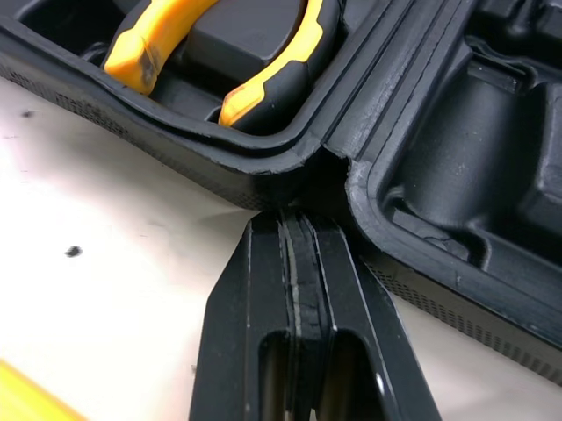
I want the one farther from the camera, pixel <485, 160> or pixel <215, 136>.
Pixel <485, 160>, by depth.

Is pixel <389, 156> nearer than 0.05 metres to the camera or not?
Nope.

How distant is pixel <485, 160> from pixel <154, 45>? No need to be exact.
It comes to 0.10 metres.

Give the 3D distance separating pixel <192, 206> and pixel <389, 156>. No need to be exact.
I'd say 0.06 metres.

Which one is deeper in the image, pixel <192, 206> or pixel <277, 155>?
I think pixel <192, 206>.

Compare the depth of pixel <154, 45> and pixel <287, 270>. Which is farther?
pixel <154, 45>

